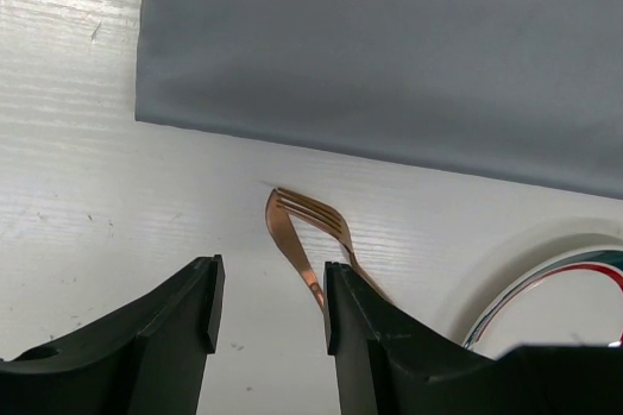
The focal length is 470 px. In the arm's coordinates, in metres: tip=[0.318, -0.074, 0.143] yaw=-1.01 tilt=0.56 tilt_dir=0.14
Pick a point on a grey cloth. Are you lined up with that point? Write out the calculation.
Grey cloth: pixel (488, 52)
Going straight down, the gripper lands at: (222, 165)
Error right in the picture ≈ 0.159 m
Error up in the picture ≈ 0.062 m
Picture right, in the arm's axes = (cos(yaw), sin(yaw)) = (cos(-1.01), sin(-1.01)) = (0.532, -0.847)
Picture up, in the arm's axes = (-sin(yaw), cos(yaw)) = (0.847, 0.532)
Move = error right × picture right + error up × picture up = 0.159 × (0.532, -0.847) + 0.062 × (0.847, 0.532) = (0.137, -0.102) m
Goal = tip + move = (0.318, -0.074) + (0.137, -0.102) = (0.455, -0.176) m
Distance to move = √(0.137² + (-0.102)²) = 0.171 m
Lined up (within 0.02 m)? 0.171 ≥ 0.02, so no
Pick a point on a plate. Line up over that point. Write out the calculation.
Plate: pixel (593, 296)
Going straight down, the gripper lands at: (222, 165)
Error right in the picture ≈ 0.300 m
Error up in the picture ≈ -0.129 m
Picture right, in the arm's axes = (cos(yaw), sin(yaw)) = (cos(-1.01), sin(-1.01)) = (0.532, -0.847)
Picture up, in the arm's axes = (-sin(yaw), cos(yaw)) = (0.847, 0.532)
Move = error right × picture right + error up × picture up = 0.300 × (0.532, -0.847) + (-0.129) × (0.847, 0.532) = (0.050, -0.323) m
Goal = tip + move = (0.318, -0.074) + (0.050, -0.323) = (0.368, -0.397) m
Distance to move = √(0.050² + (-0.323)²) = 0.327 m
Lined up before the move (within 0.02 m)? 0.327 ≥ 0.02, so no
